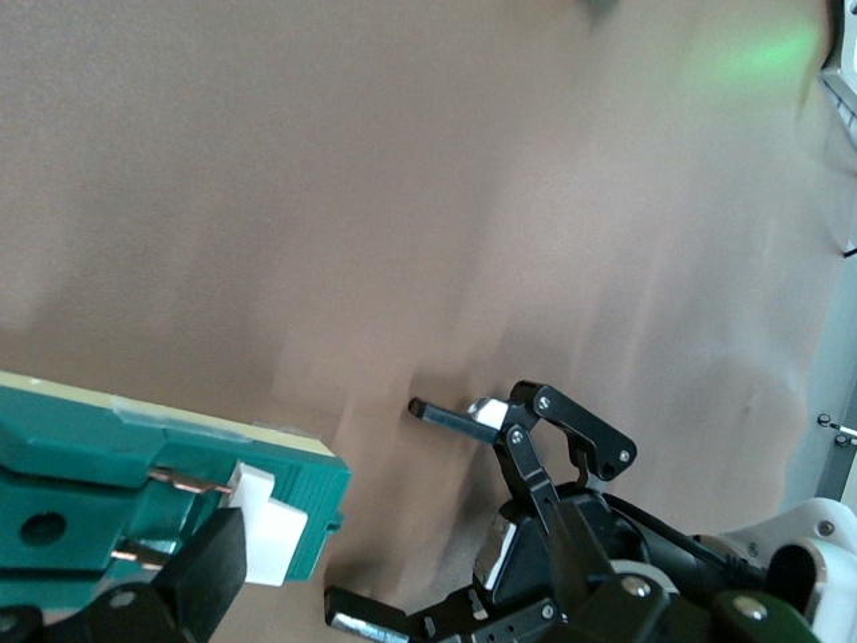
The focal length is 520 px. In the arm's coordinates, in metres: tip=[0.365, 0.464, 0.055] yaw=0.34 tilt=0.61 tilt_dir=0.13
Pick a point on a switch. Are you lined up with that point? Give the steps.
Switch: pixel (271, 531)
Spot straight below the gripper: (349, 468)
Gap right in the image ≈ -0.035 m
Gap up in the image ≈ -0.003 m
Image right, in the arm's axes = (cos(yaw), sin(yaw)) = (cos(0.34), sin(0.34)) = (0.943, 0.333)
Image up, in the arm's axes = (-sin(yaw), cos(yaw)) = (-0.333, 0.943)
Move = gap right × image right + gap up × image up = -0.035 × (0.943, 0.333) + (-0.003) × (-0.333, 0.943) = (-0.032, -0.014) m
Target = tip + move = (0.365, 0.464) + (-0.032, -0.014) = (0.333, 0.450) m
Distance to move = √((-0.032)² + (-0.014)²) = 0.035 m
Lined up (within 0.02 m)? 0.035 ≥ 0.02, so no
